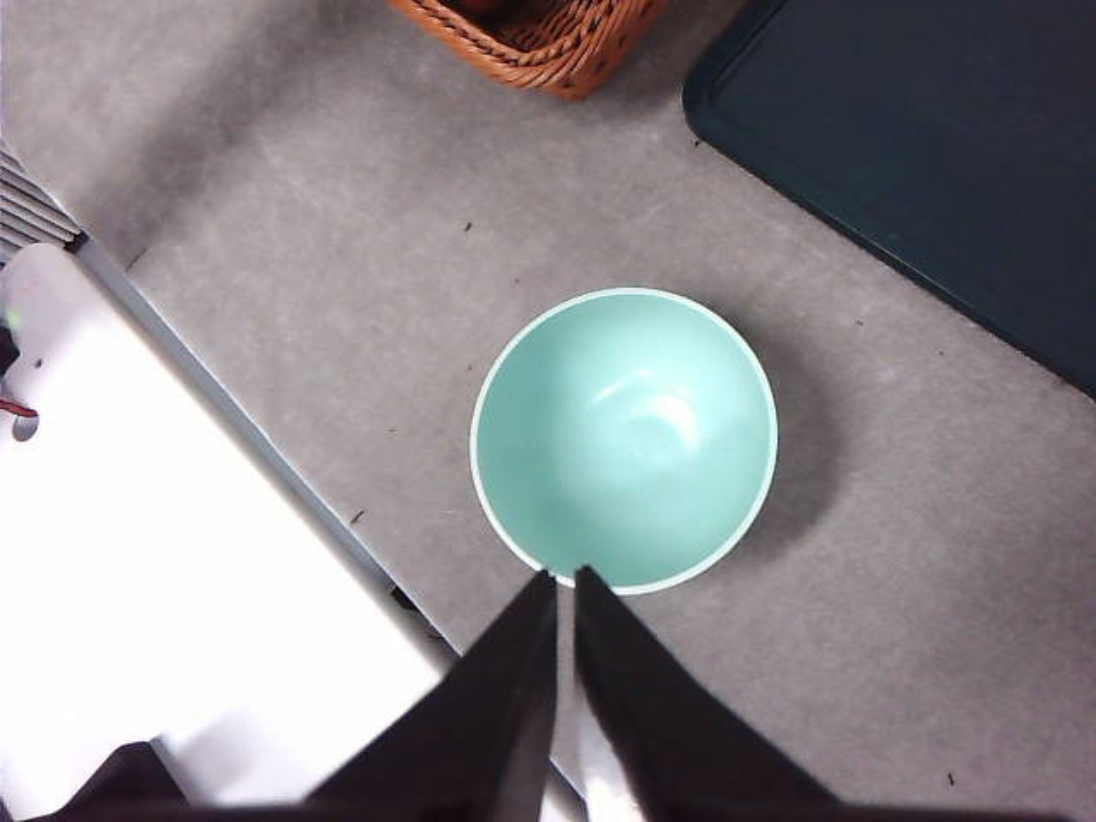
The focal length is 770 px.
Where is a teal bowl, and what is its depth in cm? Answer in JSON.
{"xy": [622, 444], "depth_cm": 34.4}
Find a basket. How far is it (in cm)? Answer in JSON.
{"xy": [565, 47], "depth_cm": 33.4}
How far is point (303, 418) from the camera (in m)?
0.40
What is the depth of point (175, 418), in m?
0.42
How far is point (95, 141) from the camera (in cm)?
49.3
